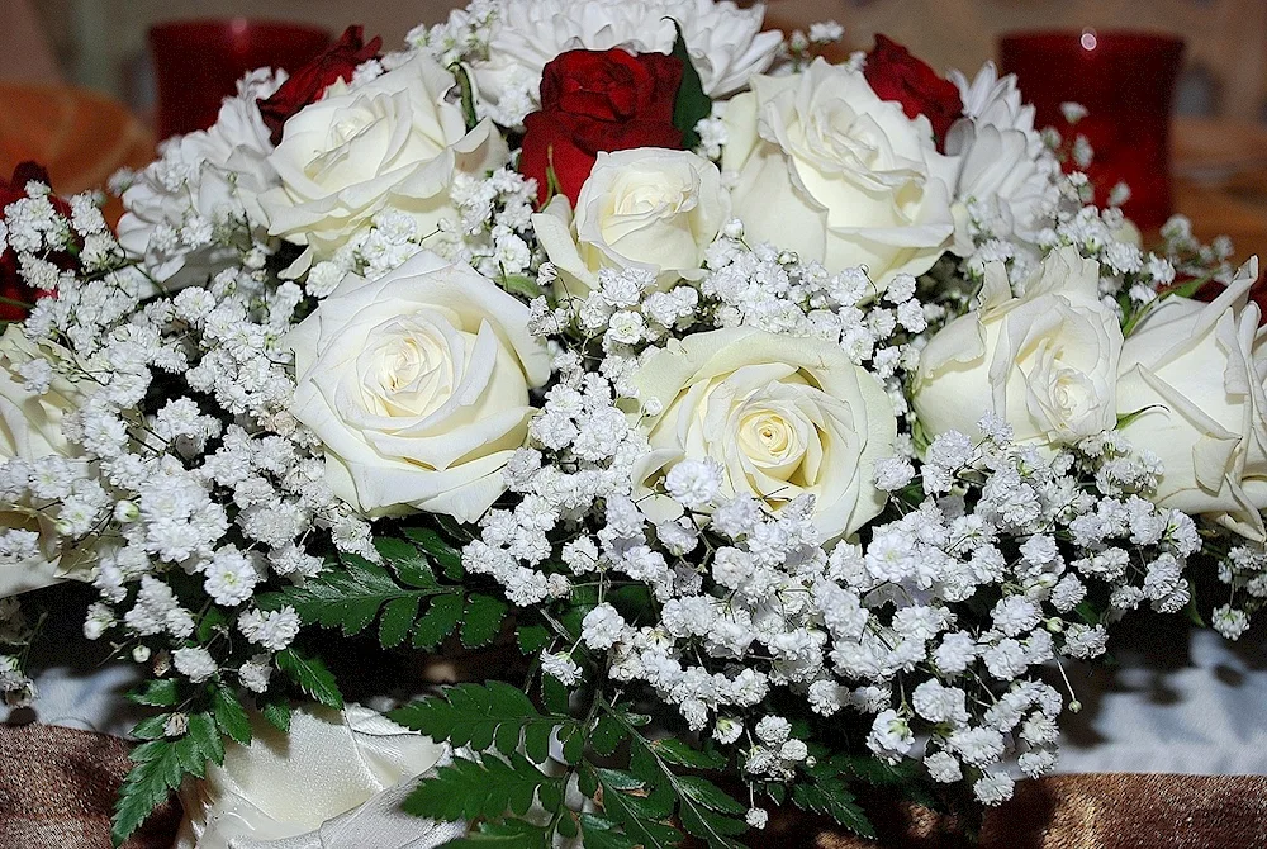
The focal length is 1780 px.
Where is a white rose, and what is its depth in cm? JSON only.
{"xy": [418, 388], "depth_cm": 45.2}
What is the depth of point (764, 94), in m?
0.52
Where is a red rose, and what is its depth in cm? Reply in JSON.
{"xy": [598, 113], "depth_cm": 48.9}
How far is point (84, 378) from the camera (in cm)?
46.9
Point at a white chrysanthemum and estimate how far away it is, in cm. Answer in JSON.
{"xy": [203, 190], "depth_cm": 52.6}
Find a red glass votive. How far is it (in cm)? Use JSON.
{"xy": [1110, 105], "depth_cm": 74.0}
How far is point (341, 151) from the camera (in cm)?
49.2
